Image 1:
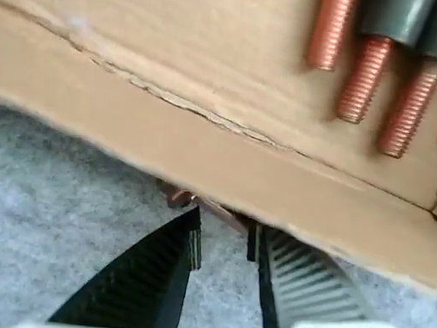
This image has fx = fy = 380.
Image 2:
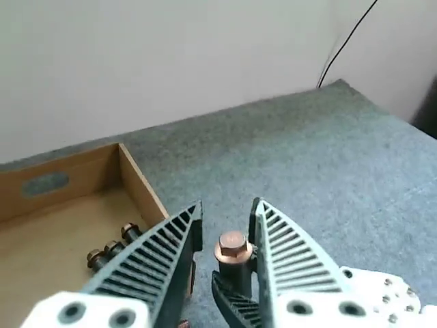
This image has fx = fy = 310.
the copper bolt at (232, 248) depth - 14.8 cm
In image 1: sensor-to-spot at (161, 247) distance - 10.5 cm
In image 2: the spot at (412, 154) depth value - 48.6 cm
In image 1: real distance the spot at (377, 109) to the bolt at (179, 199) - 6.6 cm
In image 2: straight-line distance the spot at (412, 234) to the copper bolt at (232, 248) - 31.3 cm
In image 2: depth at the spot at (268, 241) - 9.4 cm
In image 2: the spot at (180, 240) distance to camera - 10.4 cm
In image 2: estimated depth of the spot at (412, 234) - 36.3 cm
